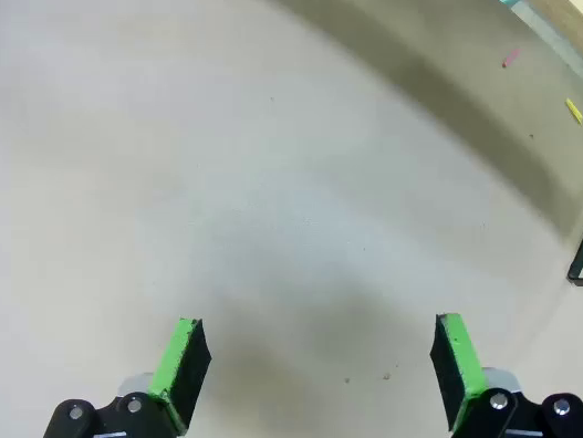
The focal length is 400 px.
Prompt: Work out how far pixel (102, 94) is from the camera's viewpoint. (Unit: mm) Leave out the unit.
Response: 243

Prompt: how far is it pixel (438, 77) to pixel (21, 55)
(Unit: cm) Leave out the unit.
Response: 31.4

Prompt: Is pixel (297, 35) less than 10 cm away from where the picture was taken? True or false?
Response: False

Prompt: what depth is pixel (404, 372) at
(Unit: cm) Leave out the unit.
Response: 24.2

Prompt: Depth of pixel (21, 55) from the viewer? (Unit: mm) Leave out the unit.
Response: 241

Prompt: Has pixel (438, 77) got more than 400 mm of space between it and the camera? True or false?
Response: False

